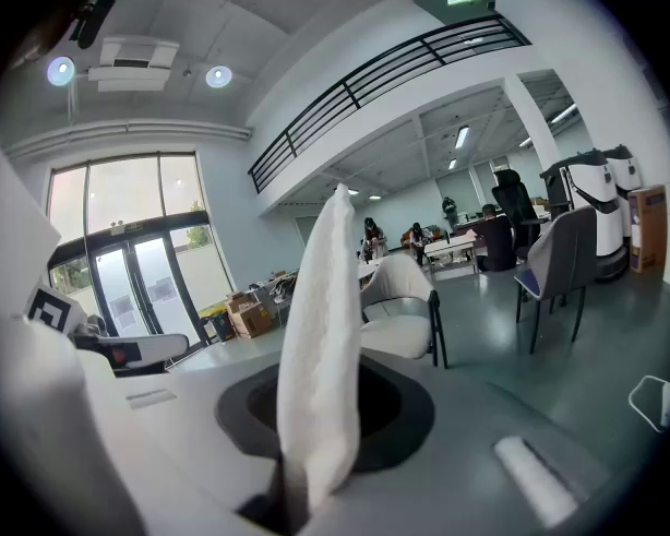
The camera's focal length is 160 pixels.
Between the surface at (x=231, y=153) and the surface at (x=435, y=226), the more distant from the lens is the surface at (x=435, y=226).
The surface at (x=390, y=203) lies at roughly 595 cm from the camera.
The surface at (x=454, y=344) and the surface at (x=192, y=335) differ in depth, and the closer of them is the surface at (x=454, y=344).
